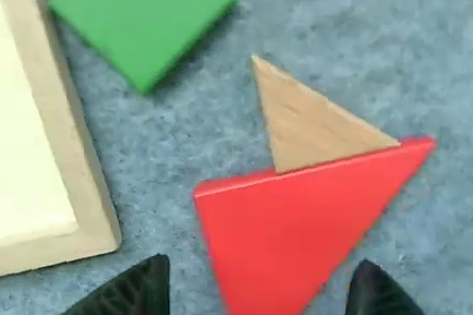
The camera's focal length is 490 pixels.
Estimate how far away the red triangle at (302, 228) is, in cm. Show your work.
Real size ≈ 4.0 cm
Endpoints: (238, 177), (343, 260)
Size in pixels = √((343 − 238)² + (260 − 177)²) = 134 px
Depth = focal length × real size ÷ size in pixels = 490 × 4.0 ÷ 134 = 14.6 cm
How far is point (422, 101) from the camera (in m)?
0.140
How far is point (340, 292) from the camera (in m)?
0.162
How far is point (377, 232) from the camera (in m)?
0.154
